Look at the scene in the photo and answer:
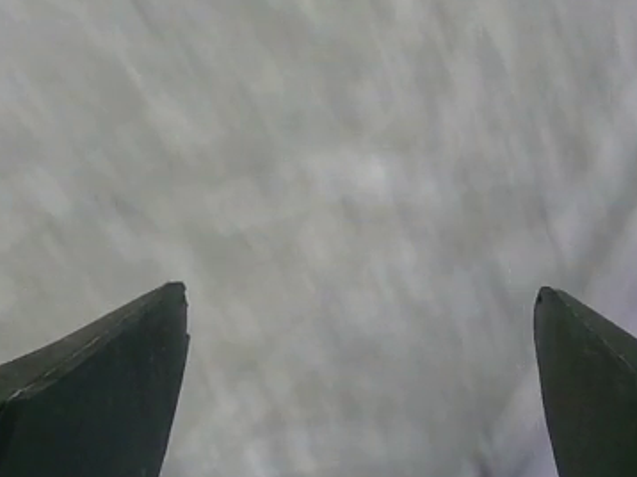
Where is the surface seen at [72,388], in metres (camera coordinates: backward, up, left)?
(-0.100, -0.021, 0.034)

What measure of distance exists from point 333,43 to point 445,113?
2.42 inches

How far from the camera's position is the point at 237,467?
0.36 metres

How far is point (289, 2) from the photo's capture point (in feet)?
1.00

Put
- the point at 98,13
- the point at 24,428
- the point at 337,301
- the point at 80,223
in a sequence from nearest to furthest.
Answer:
the point at 24,428, the point at 98,13, the point at 80,223, the point at 337,301

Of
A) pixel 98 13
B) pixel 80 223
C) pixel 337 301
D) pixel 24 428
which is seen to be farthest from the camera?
pixel 337 301

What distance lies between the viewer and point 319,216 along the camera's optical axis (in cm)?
33.2

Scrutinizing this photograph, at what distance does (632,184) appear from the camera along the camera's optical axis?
1.123 ft

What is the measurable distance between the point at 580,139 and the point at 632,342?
0.25 m

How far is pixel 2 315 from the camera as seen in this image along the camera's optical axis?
331mm

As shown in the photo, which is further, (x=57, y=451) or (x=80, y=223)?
(x=80, y=223)

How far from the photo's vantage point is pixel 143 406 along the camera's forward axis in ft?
0.42

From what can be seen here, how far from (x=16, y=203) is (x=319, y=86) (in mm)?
143

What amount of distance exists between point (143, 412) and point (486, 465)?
0.963 feet

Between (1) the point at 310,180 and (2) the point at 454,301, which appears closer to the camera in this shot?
(1) the point at 310,180

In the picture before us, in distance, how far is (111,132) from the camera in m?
0.31

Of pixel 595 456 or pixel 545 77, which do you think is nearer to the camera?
pixel 595 456

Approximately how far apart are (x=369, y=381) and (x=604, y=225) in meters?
0.14

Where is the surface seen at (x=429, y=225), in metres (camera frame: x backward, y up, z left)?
(-0.338, 0.007, -0.054)

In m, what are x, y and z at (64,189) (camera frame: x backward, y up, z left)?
(-0.318, 0.022, 0.111)

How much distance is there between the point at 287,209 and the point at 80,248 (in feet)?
0.31

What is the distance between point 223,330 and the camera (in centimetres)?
34.2

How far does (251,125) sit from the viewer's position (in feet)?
1.04
